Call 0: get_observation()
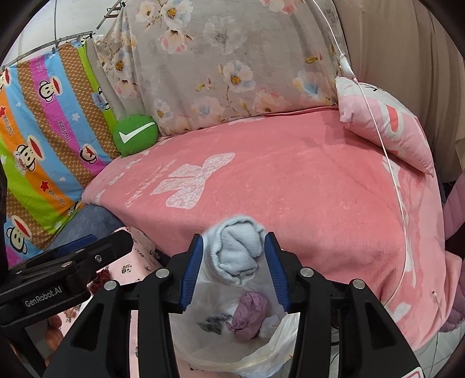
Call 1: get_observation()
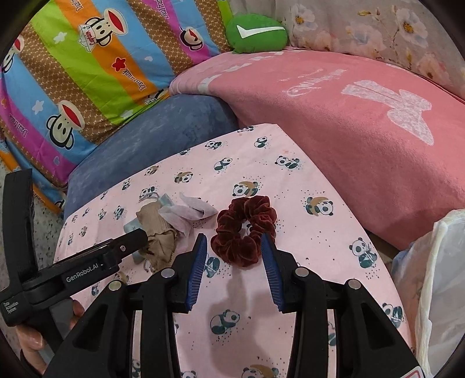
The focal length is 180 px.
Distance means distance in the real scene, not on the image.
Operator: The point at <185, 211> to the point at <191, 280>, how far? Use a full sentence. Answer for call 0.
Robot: The direct distance between the point at <185, 211> and the point at <191, 280> works out to 35.1 centimeters.
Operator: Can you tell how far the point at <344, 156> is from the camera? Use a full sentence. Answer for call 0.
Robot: Looking through the camera, the point at <344, 156> is about 39.2 centimeters away.
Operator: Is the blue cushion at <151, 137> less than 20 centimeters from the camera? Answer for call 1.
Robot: No.
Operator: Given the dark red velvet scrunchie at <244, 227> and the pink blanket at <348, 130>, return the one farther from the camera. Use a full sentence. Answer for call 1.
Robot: Of the dark red velvet scrunchie at <244, 227> and the pink blanket at <348, 130>, the one with the larger depth is the pink blanket.
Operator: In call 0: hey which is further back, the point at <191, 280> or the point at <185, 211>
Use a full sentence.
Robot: Between the point at <191, 280> and the point at <185, 211>, the one lying at greater depth is the point at <185, 211>.
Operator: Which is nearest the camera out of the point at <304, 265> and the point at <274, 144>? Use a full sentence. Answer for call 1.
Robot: For the point at <304, 265> versus the point at <274, 144>, closer to the camera is the point at <304, 265>.
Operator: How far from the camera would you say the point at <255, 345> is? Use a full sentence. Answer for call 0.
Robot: The point at <255, 345> lies at roughly 31.0 centimeters from the camera.
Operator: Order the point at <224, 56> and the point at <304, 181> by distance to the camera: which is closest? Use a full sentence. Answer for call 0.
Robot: Looking at the point at <224, 56> and the point at <304, 181>, what sits nearer the lens is the point at <304, 181>.
